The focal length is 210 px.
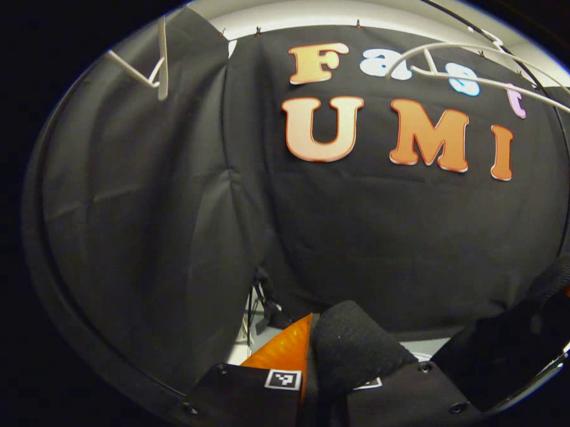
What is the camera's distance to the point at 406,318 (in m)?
0.766

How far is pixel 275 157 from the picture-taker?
2.818 feet

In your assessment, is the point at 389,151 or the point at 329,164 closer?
the point at 389,151

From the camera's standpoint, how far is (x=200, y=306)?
712 millimetres

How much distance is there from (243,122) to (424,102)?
0.771 metres

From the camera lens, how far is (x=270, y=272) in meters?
0.959

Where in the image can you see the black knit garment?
(351, 350)

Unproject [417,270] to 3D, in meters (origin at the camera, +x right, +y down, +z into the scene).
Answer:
(0.552, 0.279, 0.700)

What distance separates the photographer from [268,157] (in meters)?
0.873

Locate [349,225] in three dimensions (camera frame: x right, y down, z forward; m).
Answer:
(0.255, 0.054, 0.775)

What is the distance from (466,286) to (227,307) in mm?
1147

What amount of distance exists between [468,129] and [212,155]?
42.02 inches

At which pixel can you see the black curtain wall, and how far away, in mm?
(402, 244), 706 mm

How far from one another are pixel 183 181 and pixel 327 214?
58.0 cm

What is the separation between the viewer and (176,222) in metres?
0.669

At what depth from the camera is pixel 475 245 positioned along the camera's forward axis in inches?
22.86

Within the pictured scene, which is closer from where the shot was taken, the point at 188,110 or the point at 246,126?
the point at 188,110

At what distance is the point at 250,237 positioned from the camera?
3.048 ft
